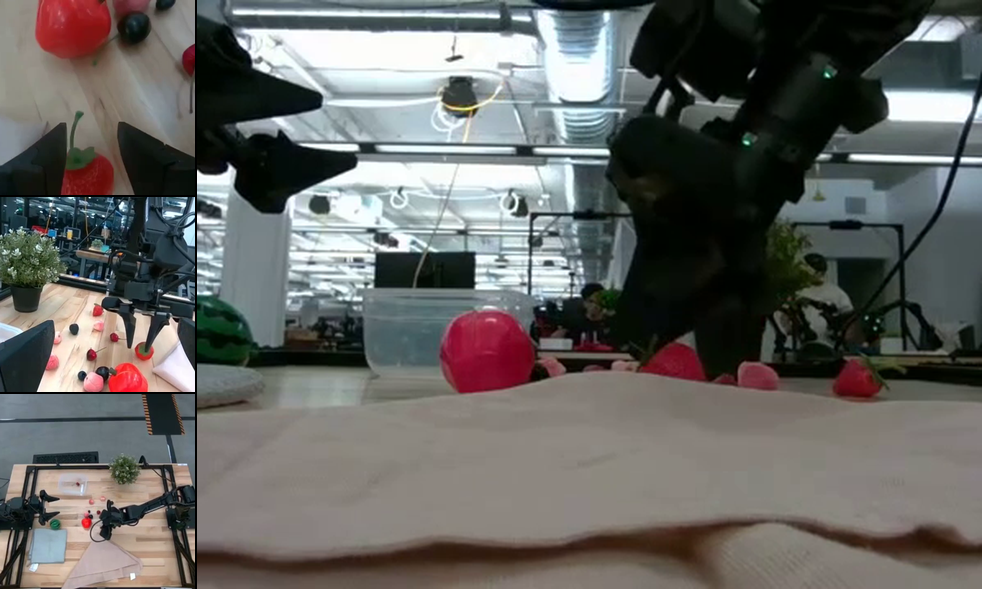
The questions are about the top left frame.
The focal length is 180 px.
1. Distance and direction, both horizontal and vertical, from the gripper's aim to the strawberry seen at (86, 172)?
0.5 centimetres left, 2.0 centimetres down
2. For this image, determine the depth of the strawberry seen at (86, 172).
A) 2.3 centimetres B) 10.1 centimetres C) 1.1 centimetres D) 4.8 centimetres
B
